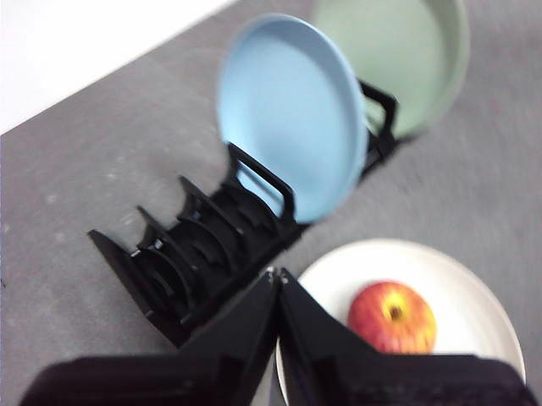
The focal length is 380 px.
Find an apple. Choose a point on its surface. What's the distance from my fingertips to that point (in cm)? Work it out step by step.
Where the fingertips would meet: pixel (280, 295), depth ≈ 12.3 cm
Apple: pixel (390, 316), depth ≈ 30.4 cm
Ahead = object depth - fingertip depth = 30.4 - 12.3 = 18.1 cm
Right of the fingertips ≈ 8.8 cm
Down from the fingertips ≈ 6.0 cm
Distance = √(ahead² + right² + down²) = √(18.1² + 8.8² + 6.0²) = 21.0 cm
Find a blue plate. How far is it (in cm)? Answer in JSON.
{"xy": [292, 107], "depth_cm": 40.7}
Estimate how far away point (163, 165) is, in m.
0.532
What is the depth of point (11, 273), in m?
0.456
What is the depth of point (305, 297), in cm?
10.5
